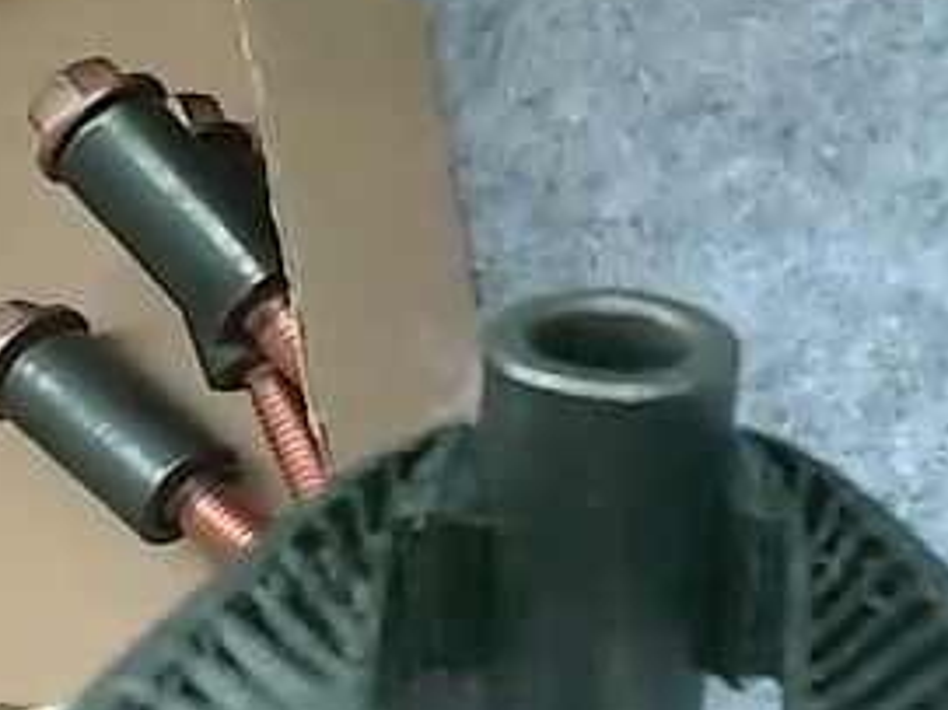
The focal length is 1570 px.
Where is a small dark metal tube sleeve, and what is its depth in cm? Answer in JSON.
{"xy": [617, 431], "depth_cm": 10.7}
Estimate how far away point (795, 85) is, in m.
0.221
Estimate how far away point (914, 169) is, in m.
0.212
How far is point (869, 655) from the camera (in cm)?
9.9
